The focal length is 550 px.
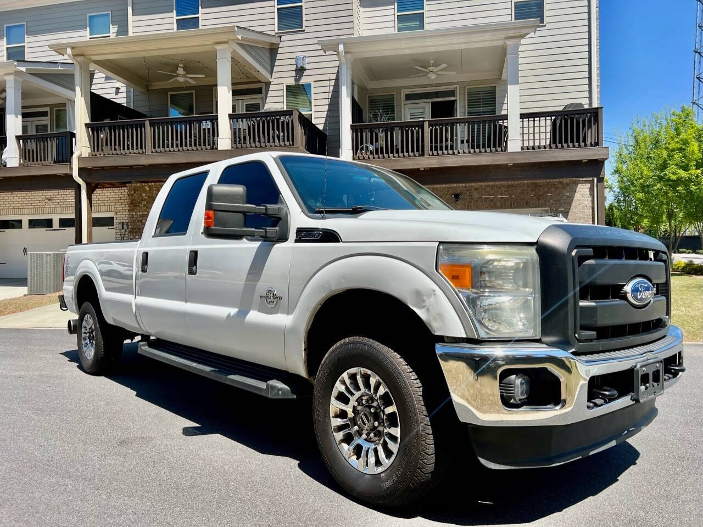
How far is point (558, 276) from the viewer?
2.62m

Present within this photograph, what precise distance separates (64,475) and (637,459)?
3.81 metres

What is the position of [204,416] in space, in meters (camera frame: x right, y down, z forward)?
(-1.27, 1.33, 4.73)

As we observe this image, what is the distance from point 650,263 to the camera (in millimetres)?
3164

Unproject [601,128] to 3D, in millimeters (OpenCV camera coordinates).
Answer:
(5688, -3078, 12406)

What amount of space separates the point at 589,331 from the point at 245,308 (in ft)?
7.31

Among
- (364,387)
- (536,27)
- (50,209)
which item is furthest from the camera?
(50,209)

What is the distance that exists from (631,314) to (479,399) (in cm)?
108

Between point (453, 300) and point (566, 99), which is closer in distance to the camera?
point (453, 300)

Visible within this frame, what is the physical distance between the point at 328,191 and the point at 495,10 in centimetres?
1410

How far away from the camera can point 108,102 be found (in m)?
15.9

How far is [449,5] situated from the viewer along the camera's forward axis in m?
15.8

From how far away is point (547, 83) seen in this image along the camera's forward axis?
15164 millimetres

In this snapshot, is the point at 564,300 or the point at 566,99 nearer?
the point at 564,300

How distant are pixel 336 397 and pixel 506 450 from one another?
3.40 feet

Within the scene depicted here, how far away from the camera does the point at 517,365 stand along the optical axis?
2.49 meters

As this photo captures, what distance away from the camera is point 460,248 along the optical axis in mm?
2691

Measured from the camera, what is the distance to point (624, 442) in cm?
413

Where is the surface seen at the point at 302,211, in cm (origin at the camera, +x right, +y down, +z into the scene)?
(-32, -34, 358)

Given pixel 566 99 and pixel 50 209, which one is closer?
pixel 566 99

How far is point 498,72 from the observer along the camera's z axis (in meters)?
15.4

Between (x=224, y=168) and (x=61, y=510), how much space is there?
2665 mm

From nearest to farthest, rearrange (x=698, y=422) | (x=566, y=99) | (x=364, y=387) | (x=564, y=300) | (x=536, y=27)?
(x=564, y=300) → (x=364, y=387) → (x=698, y=422) → (x=536, y=27) → (x=566, y=99)
